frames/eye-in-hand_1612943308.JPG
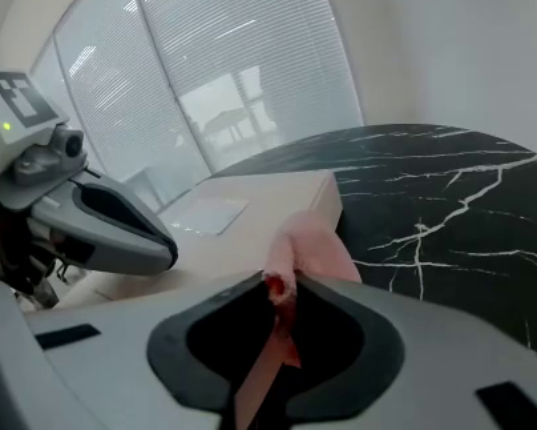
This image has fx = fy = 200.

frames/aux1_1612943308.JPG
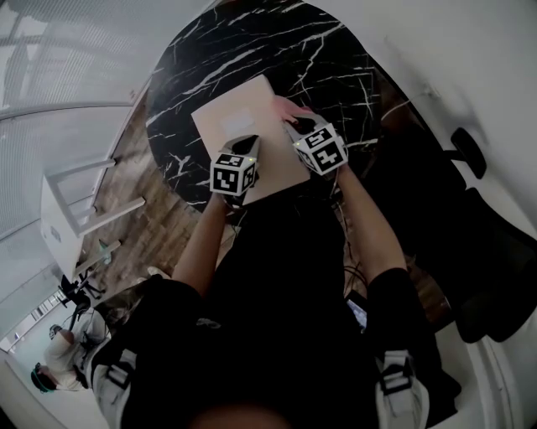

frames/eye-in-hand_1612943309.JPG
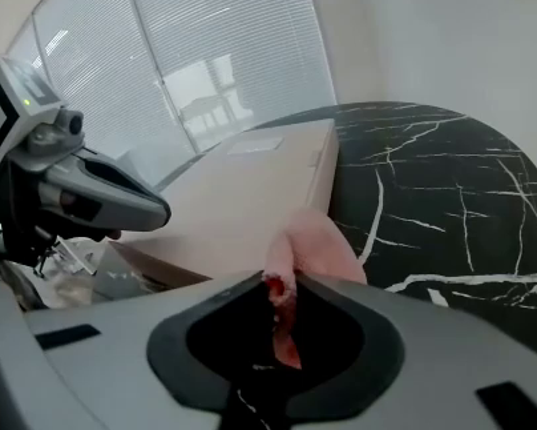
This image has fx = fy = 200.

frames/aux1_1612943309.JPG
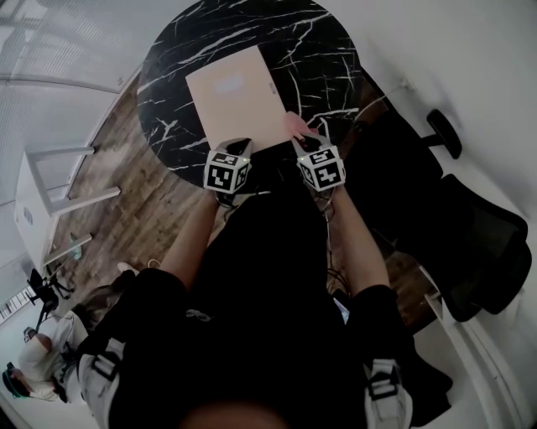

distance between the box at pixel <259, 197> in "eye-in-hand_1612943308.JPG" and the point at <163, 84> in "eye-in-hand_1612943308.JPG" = 138 centimeters
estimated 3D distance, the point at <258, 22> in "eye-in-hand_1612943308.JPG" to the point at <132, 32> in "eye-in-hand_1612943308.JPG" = 92 centimeters
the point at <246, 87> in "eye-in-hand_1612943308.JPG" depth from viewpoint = 103 centimeters
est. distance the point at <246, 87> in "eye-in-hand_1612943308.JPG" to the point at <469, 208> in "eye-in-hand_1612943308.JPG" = 120 centimeters
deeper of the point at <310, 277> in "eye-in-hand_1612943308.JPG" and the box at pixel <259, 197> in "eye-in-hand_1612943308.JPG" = The box at pixel <259, 197> in "eye-in-hand_1612943308.JPG"
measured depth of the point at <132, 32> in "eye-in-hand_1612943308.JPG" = 88 centimeters
